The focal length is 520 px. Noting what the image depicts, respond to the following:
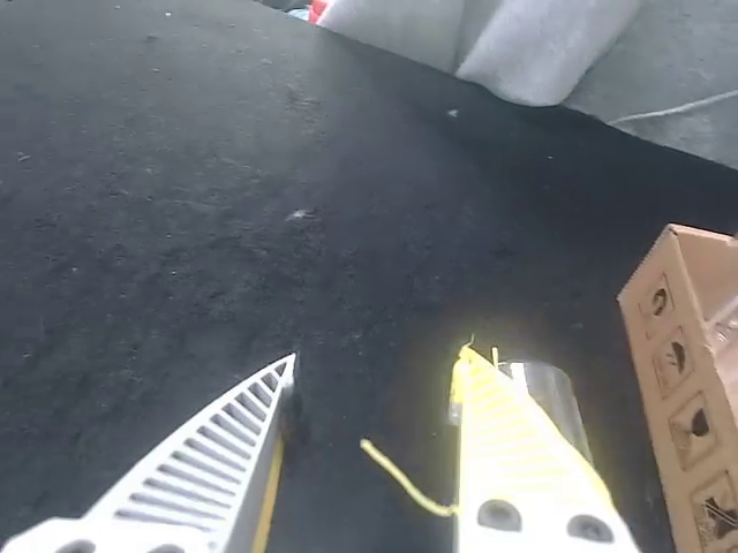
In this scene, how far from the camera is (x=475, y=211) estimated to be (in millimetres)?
314

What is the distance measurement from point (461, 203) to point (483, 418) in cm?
22.4

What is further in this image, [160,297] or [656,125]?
[656,125]

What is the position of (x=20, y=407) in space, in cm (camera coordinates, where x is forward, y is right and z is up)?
(20.1, -12.9, -5.3)

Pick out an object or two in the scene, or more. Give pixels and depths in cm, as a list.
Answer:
- box wall [680, 347]: 21.6 cm

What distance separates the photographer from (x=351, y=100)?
1.244 ft

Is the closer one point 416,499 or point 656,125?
point 416,499

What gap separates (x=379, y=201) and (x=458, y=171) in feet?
0.212

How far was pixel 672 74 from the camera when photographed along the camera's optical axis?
0.357 m

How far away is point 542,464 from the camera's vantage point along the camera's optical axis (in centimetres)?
9.3

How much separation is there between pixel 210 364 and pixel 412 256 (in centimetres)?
11.9

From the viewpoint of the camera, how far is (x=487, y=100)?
404 mm

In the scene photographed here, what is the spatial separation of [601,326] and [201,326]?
0.644 feet

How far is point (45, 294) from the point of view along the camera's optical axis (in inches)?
9.28

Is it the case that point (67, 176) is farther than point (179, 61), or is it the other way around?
point (179, 61)

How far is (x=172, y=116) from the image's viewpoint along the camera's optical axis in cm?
33.6

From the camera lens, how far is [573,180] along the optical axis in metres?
0.350

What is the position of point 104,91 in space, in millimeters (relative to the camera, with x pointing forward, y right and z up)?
(345, -166, 117)
